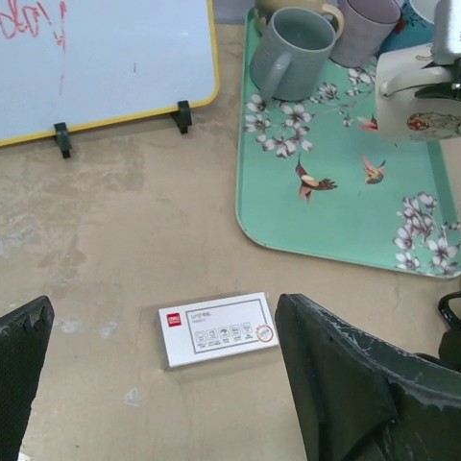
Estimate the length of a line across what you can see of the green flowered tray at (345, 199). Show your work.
True size ~ 30.5 cm
Edge pixels: (240, 126), (444, 161)
Size in the image = sqrt((444 - 240)**2 + (161 - 126)**2) = 207 px
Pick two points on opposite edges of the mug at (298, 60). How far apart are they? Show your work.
True size ~ 9.0 cm
Edge pixels: (259, 43), (321, 70)
Size in the image = sqrt((321 - 259)**2 + (70 - 43)**2) = 68 px
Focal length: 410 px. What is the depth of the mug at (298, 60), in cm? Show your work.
Distance = focal length * true size / size in the image = 410 * 9.0 / 68 = 54.3 cm
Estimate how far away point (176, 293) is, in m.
0.441
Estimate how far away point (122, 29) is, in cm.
45.4
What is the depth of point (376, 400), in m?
0.084
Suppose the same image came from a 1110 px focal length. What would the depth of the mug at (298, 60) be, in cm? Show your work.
Distance = focal length * true size / size in the image = 1110 * 9.0 / 68 = 146.9 cm
